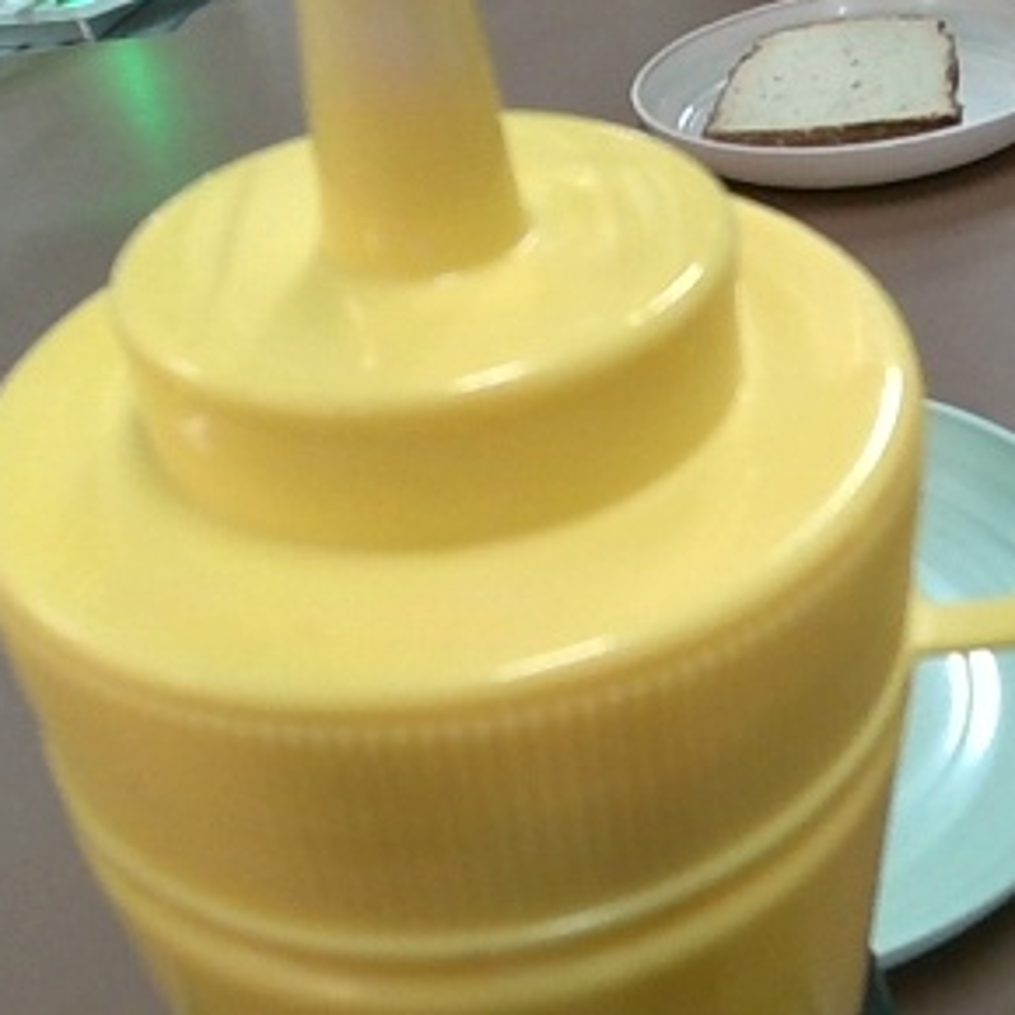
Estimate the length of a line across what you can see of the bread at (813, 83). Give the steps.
True size ≈ 10.2 cm
Edges: (722, 92), (956, 71)
Size in pixels = √((956 - 722)² + (92 - 71)²) = 235 px
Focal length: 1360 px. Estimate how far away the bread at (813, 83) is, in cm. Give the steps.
Depth = focal length · true size / size in pixels = 1360 · 10.2 / 235 = 59.0 cm
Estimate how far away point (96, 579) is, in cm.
7.1
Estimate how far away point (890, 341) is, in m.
0.084
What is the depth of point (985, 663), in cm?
31.2
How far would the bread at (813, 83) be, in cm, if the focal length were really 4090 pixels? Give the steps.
Depth = focal length · true size / size in pixels = 4090 · 10.2 / 235 = 177.5 cm
